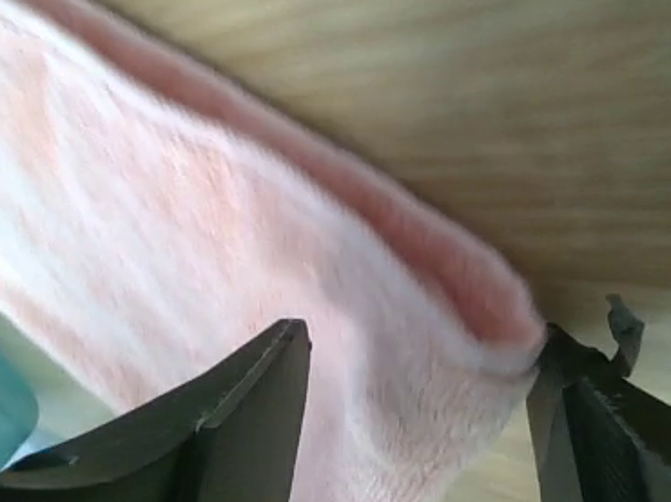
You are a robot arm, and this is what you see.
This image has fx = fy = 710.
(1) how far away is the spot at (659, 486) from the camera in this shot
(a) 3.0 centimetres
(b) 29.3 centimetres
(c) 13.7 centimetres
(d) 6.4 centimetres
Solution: (d) 6.4 centimetres
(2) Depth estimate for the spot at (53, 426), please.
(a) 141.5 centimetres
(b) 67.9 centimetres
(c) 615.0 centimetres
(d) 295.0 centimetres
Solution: (b) 67.9 centimetres
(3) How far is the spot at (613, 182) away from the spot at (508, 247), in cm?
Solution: 3.1 centimetres.
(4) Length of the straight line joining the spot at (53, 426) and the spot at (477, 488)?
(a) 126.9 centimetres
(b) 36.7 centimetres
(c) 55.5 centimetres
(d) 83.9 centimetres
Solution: (c) 55.5 centimetres
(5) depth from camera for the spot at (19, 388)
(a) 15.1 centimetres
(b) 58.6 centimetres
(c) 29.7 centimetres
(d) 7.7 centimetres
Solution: (b) 58.6 centimetres
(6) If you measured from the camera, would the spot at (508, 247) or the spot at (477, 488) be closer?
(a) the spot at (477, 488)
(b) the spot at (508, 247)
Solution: (b) the spot at (508, 247)
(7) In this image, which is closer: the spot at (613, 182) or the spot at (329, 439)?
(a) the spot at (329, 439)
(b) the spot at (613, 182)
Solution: (b) the spot at (613, 182)
